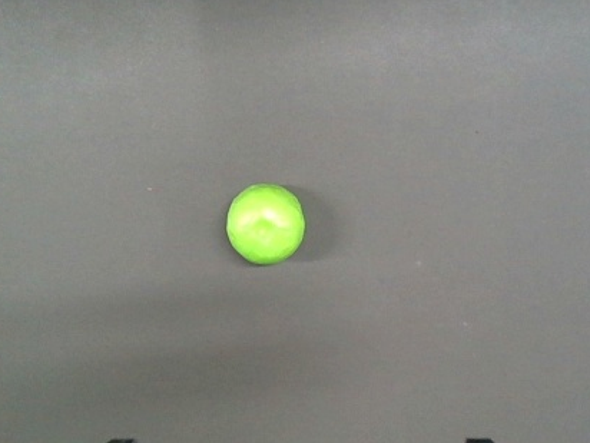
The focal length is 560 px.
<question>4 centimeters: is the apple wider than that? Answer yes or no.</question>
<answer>Yes</answer>
